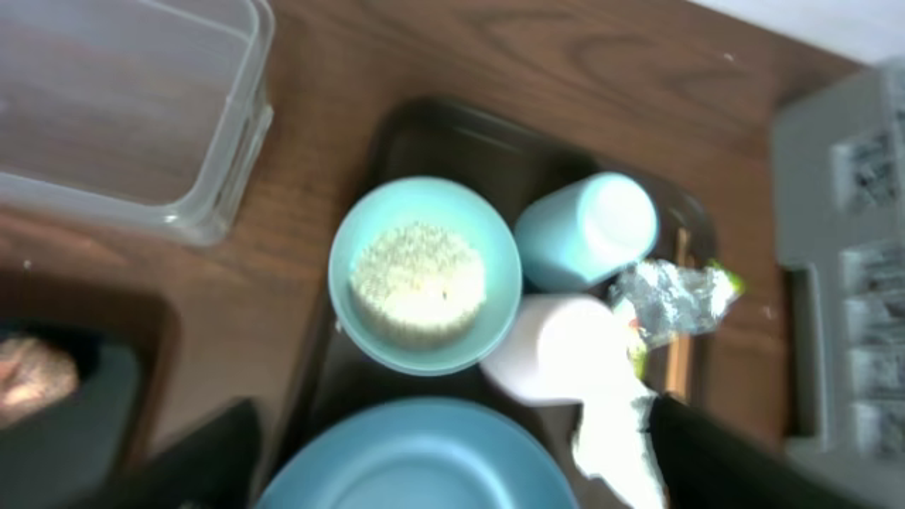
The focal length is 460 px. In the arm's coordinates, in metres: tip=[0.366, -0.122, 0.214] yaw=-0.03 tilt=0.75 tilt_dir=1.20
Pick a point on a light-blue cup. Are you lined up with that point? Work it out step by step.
Light-blue cup: pixel (419, 198)
Going straight down, the gripper lands at: (354, 382)
Error right in the picture ≈ 0.032 m
Error up in the picture ≈ 0.117 m
Picture right, in the arm's axes = (cos(yaw), sin(yaw)) = (cos(-0.03), sin(-0.03)) = (1.000, -0.030)
Picture up, in the arm's axes = (-sin(yaw), cos(yaw)) = (0.030, 1.000)
Move = error right × picture right + error up × picture up = 0.032 × (1.000, -0.030) + 0.117 × (0.030, 1.000) = (0.036, 0.116) m
New position = tip + move = (0.366, -0.122) + (0.036, 0.116) = (0.402, -0.006) m
Distance to move = √(0.036² + 0.116²) = 0.121 m
Lined up (within 0.02 m)? 0.121 ≥ 0.02, so no
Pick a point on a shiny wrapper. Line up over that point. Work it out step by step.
Shiny wrapper: pixel (680, 297)
Going straight down, the gripper lands at: (354, 382)
Error right in the picture ≈ 0.234 m
Error up in the picture ≈ 0.061 m
Picture right, in the arm's axes = (cos(yaw), sin(yaw)) = (cos(-0.03), sin(-0.03)) = (1.000, -0.030)
Picture up, in the arm's axes = (-sin(yaw), cos(yaw)) = (0.030, 1.000)
Move = error right × picture right + error up × picture up = 0.234 × (1.000, -0.030) + 0.061 × (0.030, 1.000) = (0.236, 0.054) m
New position = tip + move = (0.366, -0.122) + (0.236, 0.054) = (0.602, -0.068) m
Distance to move = √(0.236² + 0.054²) = 0.242 m
Lined up before the move (within 0.02 m)? 0.242 ≥ 0.02, so no
